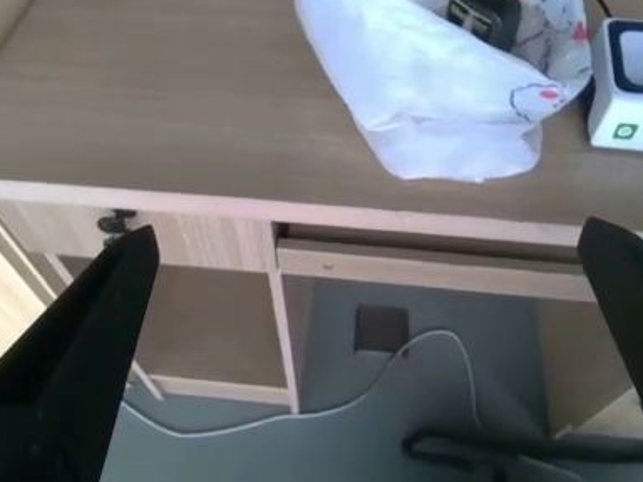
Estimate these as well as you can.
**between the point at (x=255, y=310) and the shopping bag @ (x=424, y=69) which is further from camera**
Probably the point at (x=255, y=310).

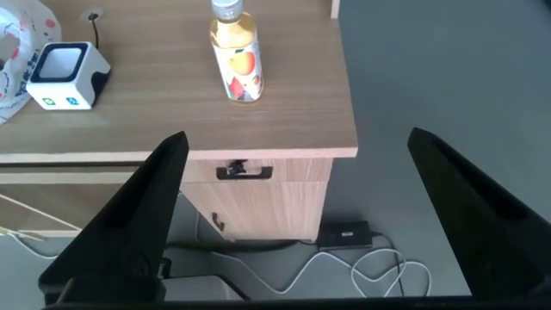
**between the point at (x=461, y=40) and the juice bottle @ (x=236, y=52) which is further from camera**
Probably the point at (x=461, y=40).

